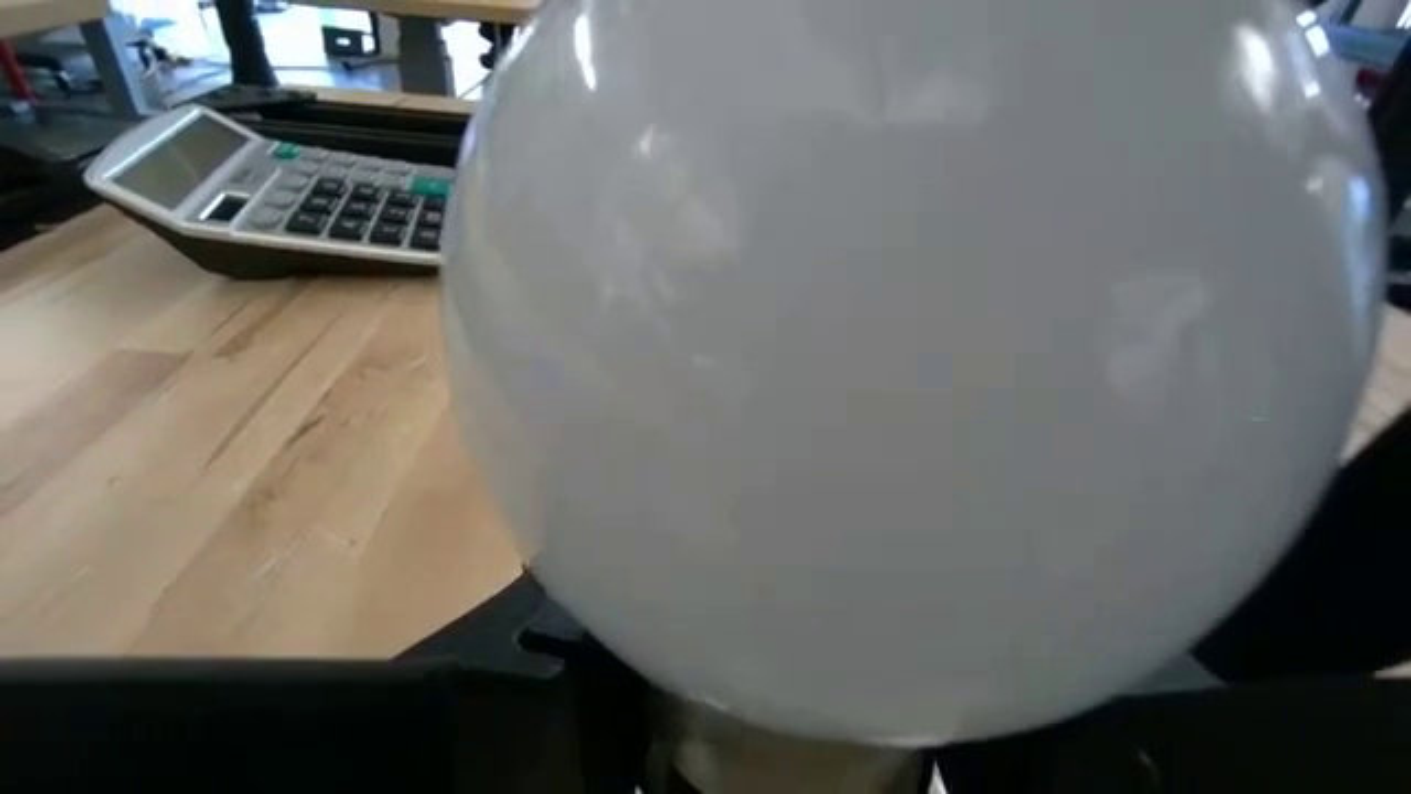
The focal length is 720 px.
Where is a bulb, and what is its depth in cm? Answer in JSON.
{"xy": [905, 331], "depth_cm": 4.6}
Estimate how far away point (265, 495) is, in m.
0.17
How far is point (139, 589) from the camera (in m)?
0.15
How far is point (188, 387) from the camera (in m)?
0.18
